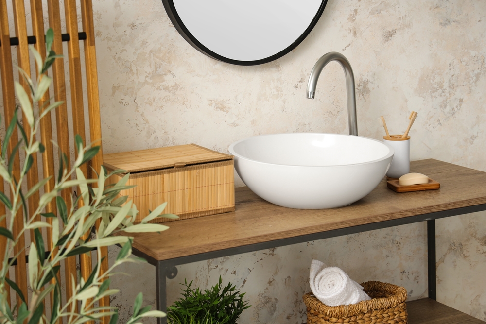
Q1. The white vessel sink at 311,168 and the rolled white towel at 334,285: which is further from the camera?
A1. the rolled white towel

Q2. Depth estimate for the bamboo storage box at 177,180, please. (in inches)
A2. 68.3 in

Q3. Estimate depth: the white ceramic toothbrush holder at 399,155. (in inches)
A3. 80.4 in

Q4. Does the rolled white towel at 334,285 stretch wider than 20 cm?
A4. nope

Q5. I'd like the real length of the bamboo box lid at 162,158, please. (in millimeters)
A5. 311 mm

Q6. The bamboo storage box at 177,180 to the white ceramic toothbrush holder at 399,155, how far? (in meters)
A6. 0.658 m

